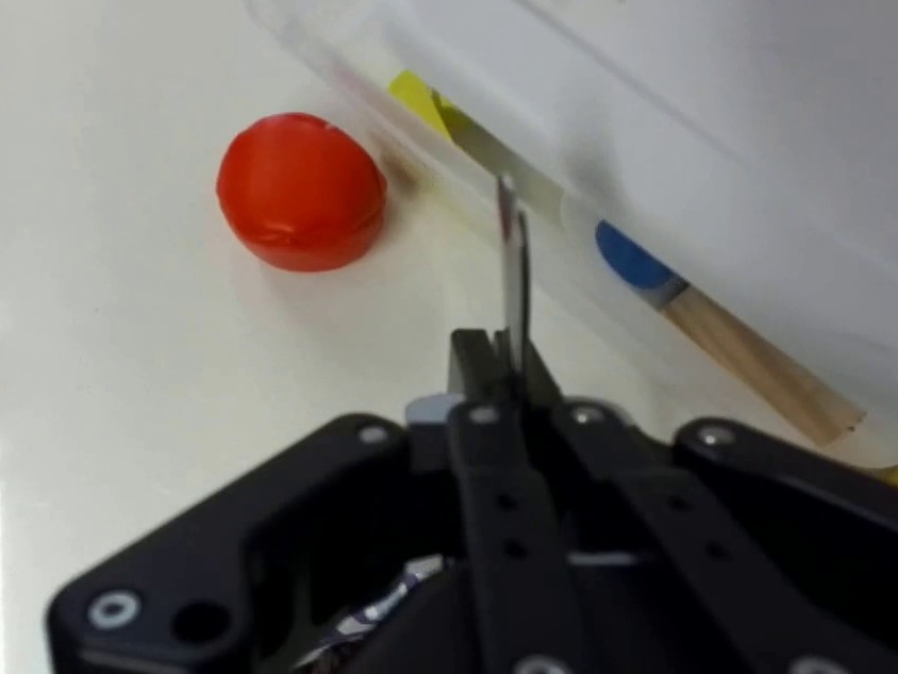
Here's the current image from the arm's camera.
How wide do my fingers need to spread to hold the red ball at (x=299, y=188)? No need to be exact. I'd say 0.06 m.
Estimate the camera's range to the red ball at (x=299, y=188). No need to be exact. Estimated at 0.26 m.
